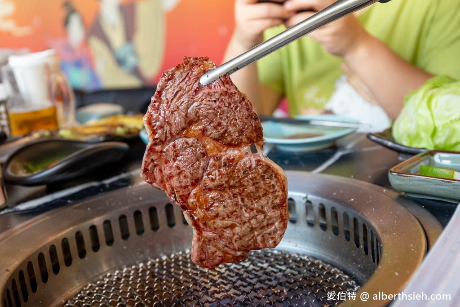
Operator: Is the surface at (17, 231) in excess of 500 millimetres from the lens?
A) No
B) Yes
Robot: B
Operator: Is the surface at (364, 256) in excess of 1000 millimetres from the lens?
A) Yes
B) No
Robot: B
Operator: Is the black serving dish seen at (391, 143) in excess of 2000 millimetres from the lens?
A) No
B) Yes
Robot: A
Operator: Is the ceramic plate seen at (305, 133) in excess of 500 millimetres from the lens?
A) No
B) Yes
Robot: B
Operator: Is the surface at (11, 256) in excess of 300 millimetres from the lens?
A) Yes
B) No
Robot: A
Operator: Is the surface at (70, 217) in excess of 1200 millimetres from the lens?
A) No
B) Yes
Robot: A
